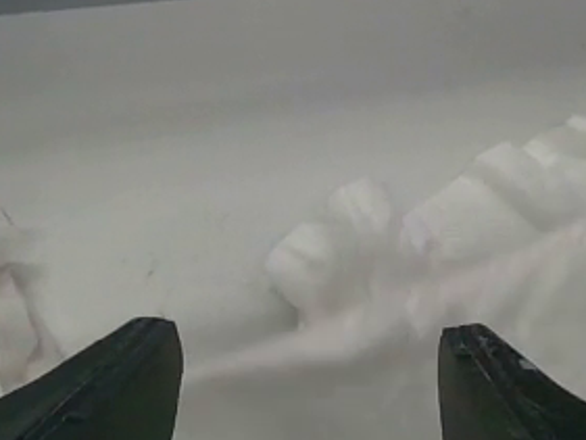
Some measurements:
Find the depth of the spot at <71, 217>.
57.3 cm, roughly.
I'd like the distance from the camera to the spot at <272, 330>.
53.4 cm.
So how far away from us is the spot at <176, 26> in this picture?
67.0 cm.
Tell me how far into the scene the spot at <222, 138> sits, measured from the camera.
It's 61.3 cm away.
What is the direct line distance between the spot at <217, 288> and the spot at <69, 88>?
Straight line: 20.6 cm.
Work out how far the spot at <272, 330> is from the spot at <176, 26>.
Roughly 27.9 cm in a straight line.
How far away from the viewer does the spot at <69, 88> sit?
Its depth is about 63.2 cm.
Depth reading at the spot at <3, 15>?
68.3 cm from the camera.
